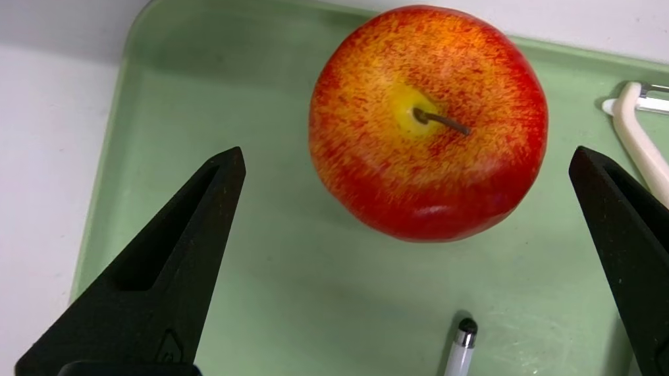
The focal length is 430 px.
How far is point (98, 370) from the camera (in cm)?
6.1
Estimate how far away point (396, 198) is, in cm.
13.1
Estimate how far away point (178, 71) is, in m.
0.212
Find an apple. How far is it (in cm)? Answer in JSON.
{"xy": [428, 103], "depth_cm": 13.2}
